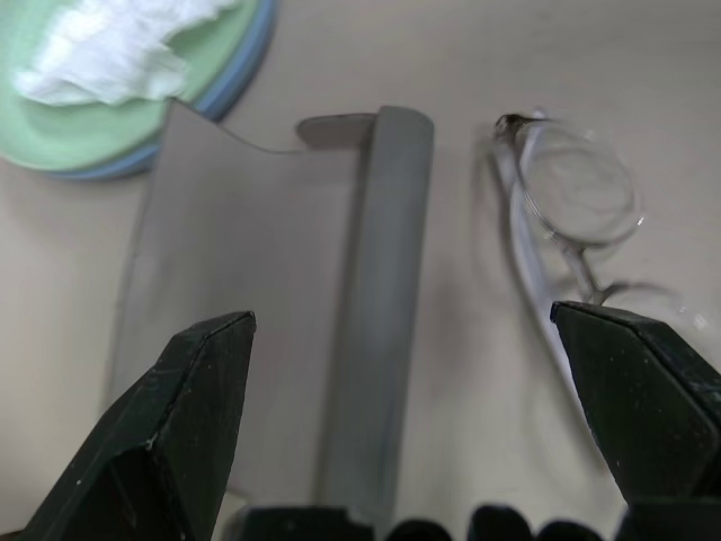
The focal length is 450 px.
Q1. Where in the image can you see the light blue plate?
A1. (240, 78)

